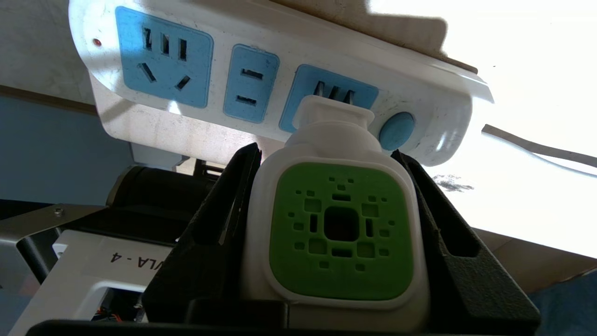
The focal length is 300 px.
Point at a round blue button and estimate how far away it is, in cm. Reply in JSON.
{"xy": [396, 131], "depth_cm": 14.4}
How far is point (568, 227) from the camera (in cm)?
21.3
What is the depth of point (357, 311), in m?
0.070
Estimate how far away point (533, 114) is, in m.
0.160
